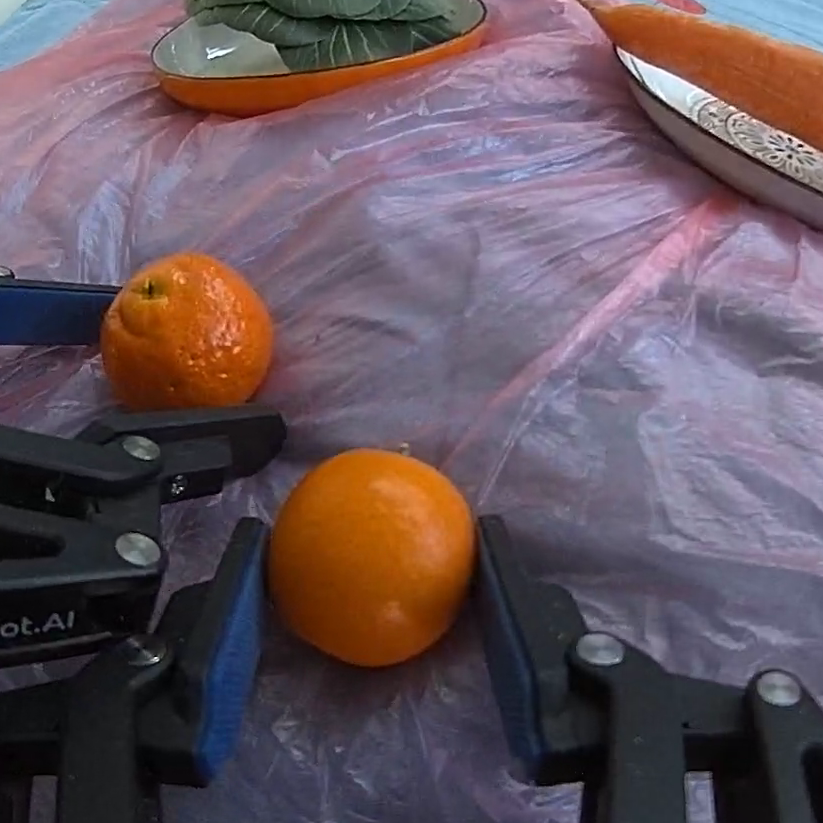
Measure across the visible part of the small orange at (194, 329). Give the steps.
True size ≈ 4.2 cm
Edge pixels: (101, 335), (272, 325)
Apparent size = √((272 − 101)² + (335 − 325)²) = 171 px
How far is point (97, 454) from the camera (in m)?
0.100
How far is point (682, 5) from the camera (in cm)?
31.6
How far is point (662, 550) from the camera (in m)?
0.107
